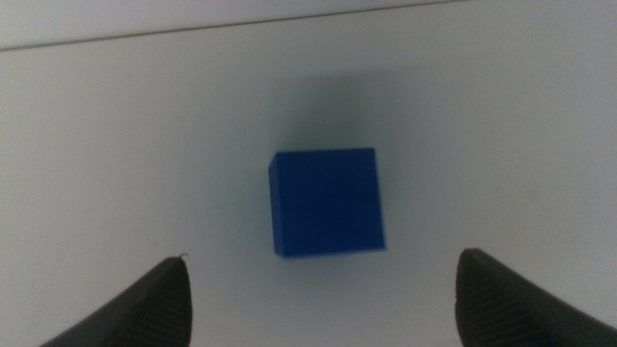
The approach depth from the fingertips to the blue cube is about 8.7 centimeters.
